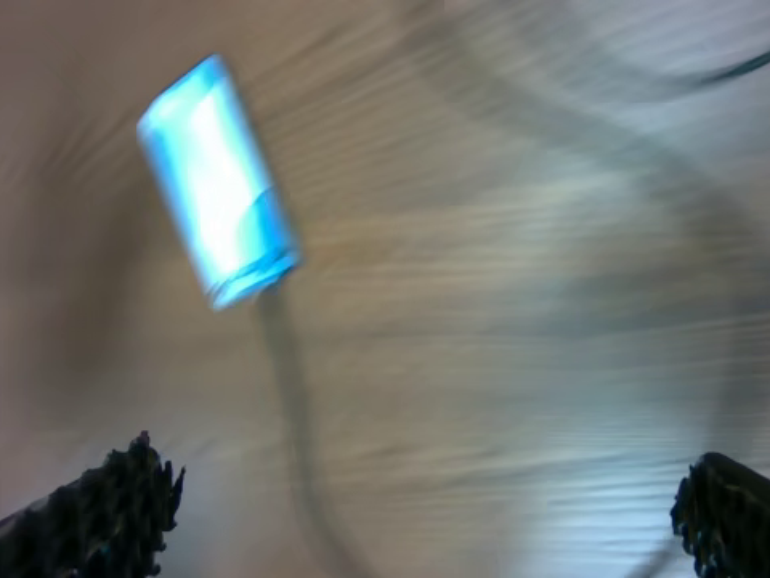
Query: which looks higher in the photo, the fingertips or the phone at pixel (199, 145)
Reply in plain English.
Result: The phone at pixel (199, 145) is higher in the photo.
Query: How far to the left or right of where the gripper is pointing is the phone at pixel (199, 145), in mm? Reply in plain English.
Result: Laterally, the phone at pixel (199, 145) lies away from the gripper tips by 175 mm to the left.
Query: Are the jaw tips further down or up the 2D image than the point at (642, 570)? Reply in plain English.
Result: The jaw tips are further up in the 2D image.
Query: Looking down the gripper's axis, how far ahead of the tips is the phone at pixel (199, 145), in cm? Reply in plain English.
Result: The gripper's remaining advance to be level with the phone at pixel (199, 145) is 30.8 cm.
